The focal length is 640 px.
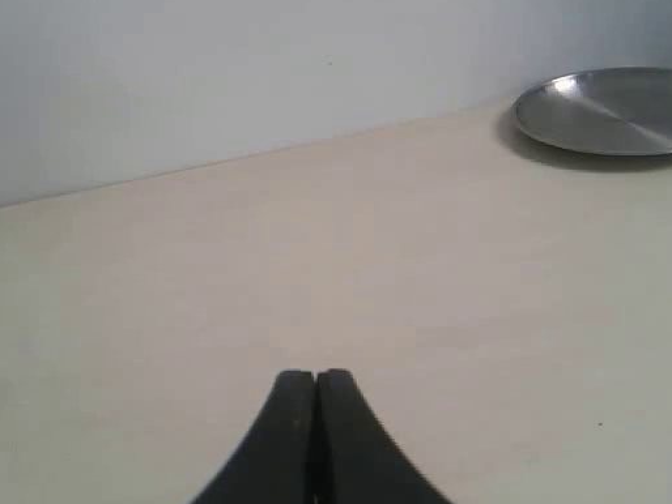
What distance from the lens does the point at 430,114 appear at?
0.663m

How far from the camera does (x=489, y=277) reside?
0.430 meters

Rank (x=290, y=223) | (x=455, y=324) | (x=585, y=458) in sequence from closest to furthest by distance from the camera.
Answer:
(x=585, y=458), (x=455, y=324), (x=290, y=223)

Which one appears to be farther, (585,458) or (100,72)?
(100,72)

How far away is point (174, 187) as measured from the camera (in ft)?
2.013

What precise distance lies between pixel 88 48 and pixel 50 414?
1.100 ft

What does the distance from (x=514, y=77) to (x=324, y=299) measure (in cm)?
36.0

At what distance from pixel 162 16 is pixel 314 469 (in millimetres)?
539

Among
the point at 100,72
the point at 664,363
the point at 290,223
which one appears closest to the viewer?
the point at 664,363

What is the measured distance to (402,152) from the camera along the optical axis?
1.989ft

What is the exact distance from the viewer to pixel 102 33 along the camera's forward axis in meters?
0.557

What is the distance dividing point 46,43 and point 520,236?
42.9cm

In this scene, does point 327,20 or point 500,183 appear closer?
point 500,183

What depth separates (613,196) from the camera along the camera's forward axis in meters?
0.492

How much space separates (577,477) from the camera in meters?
0.301

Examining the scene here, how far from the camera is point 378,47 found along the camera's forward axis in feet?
2.008

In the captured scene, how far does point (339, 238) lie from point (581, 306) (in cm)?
18.1

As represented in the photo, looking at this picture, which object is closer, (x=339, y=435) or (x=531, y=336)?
(x=339, y=435)

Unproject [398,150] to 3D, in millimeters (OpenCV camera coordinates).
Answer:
(59, -96, 610)

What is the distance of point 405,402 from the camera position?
13.79 inches

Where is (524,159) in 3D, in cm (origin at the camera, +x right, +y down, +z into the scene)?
(16.1, -7.9, 55.8)

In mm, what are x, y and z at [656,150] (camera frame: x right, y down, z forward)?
(248, -79, 514)

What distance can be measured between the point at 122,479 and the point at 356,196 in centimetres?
29.9
